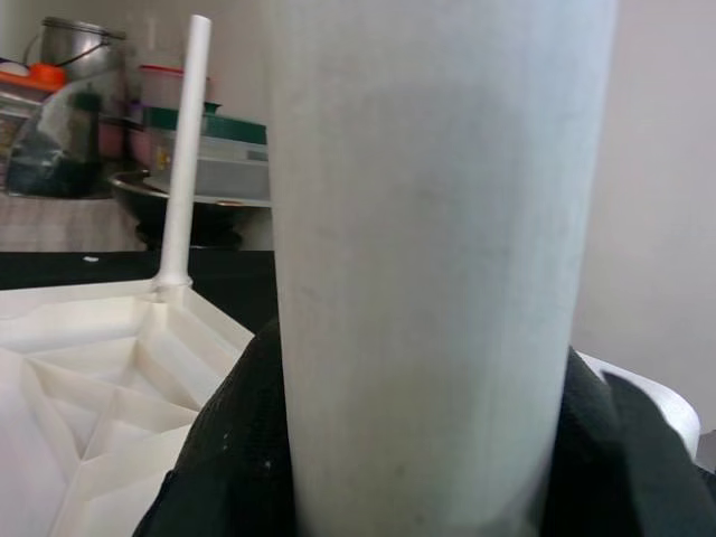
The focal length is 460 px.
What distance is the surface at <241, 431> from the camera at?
~6.0 centimeters.
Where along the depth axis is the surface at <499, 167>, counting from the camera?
~5.4 centimeters.
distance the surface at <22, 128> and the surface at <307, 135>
~122.8 centimeters.
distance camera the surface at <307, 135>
~5.7 centimeters.
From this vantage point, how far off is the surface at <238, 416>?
~6.2 centimeters.
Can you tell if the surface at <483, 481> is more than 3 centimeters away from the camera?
Yes.
